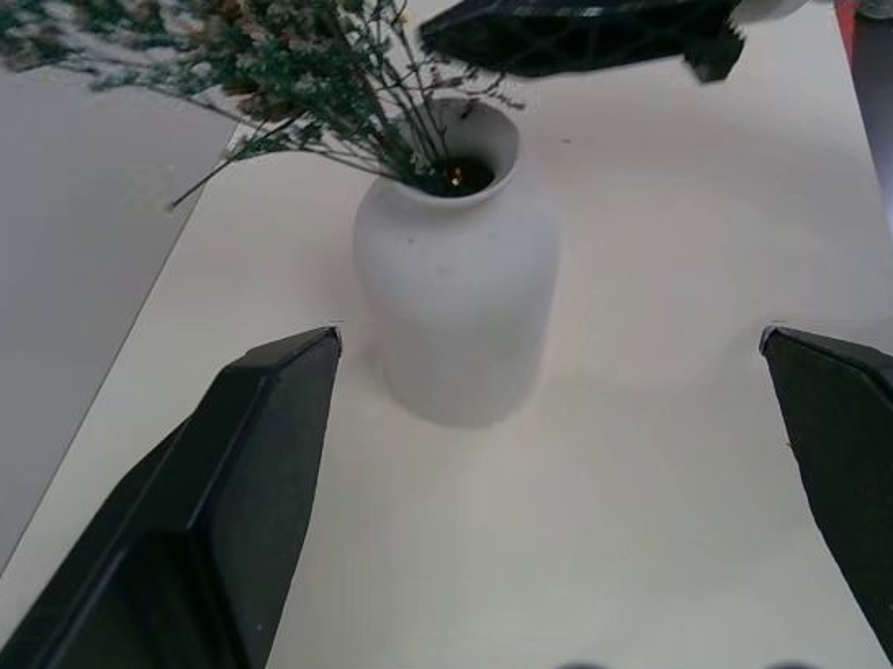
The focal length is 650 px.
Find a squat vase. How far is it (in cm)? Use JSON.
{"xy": [455, 298], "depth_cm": 21.2}
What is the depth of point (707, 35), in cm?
15.5
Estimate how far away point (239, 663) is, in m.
0.067
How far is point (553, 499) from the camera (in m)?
0.285
